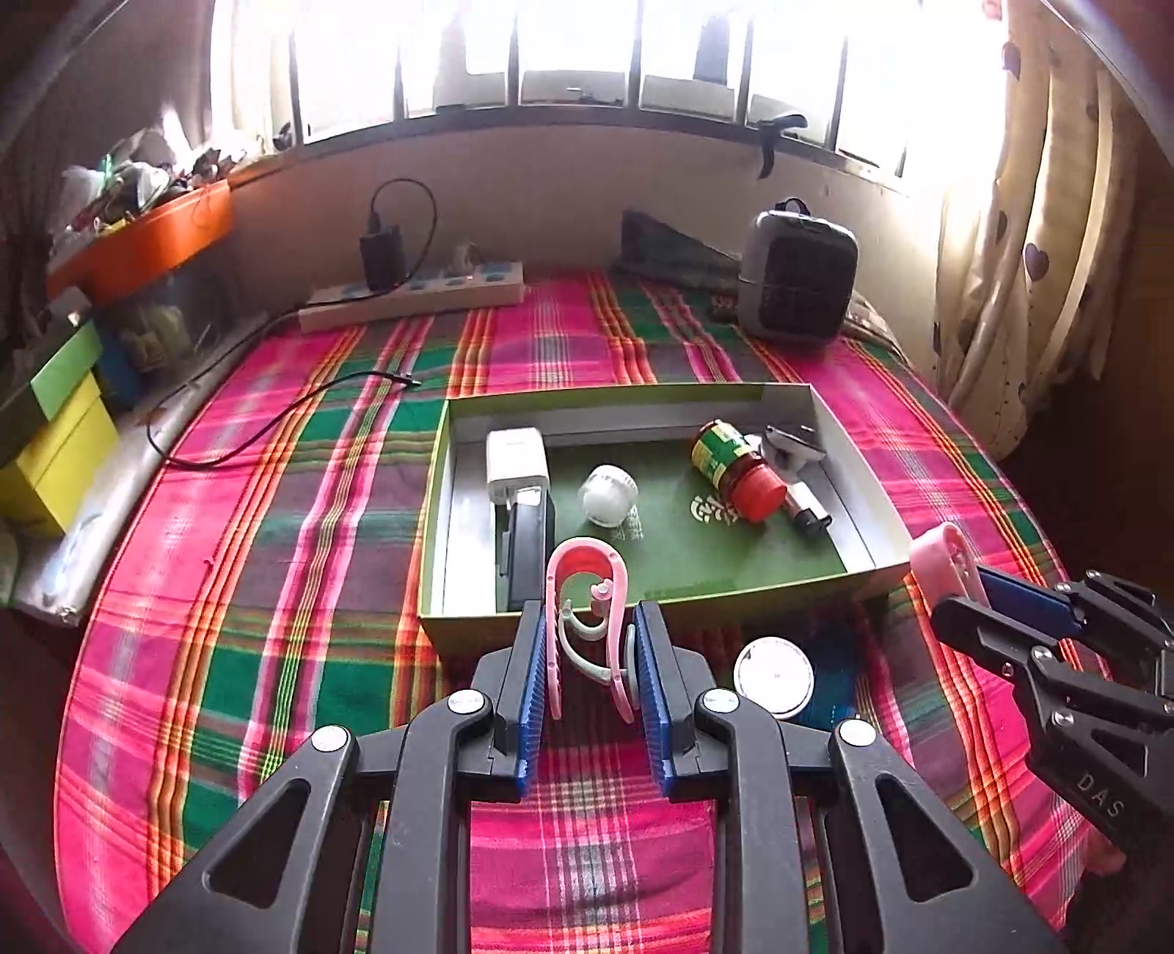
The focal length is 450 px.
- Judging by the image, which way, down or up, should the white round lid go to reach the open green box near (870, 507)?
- Up.
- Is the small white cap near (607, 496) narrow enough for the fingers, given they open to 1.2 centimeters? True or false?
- False.
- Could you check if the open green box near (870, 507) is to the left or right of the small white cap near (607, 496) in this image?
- Right.
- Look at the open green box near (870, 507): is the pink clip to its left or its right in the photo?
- Left.
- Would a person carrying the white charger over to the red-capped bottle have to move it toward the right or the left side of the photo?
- Right.
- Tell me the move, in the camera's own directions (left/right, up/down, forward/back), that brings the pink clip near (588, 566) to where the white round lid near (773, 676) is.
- Right: 7.0 centimeters; down: 4.8 centimeters; forward: 2.3 centimeters.
